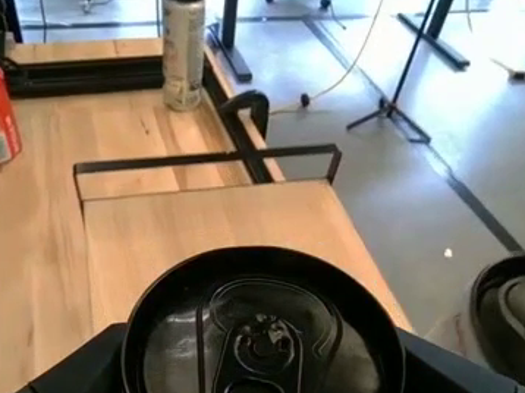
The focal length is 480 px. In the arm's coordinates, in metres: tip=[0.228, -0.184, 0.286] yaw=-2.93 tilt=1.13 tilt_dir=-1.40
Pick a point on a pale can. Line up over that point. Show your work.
Pale can: pixel (260, 383)
Where the gripper would land: (268, 343)
Offset right in the image ≈ -0.005 m
Offset up in the image ≈ -0.017 m
Image right, in the arm's axes = (cos(yaw), sin(yaw)) = (cos(-2.93), sin(-2.93)) = (-0.978, -0.210)
Image up, in the arm's axes = (-sin(yaw), cos(yaw)) = (0.210, -0.978)
Move = offset right × image right + offset up × image up = -0.005 × (-0.978, -0.210) + (-0.017) × (0.210, -0.978) = (0.001, 0.018) m
Goal = tip + move = (0.228, -0.184) + (0.001, 0.018) = (0.229, -0.166) m
Distance to move = √(0.001² + 0.018²) = 0.018 m
Lined up before moving (within 0.02 m)? 0.018 < 0.02, so yes
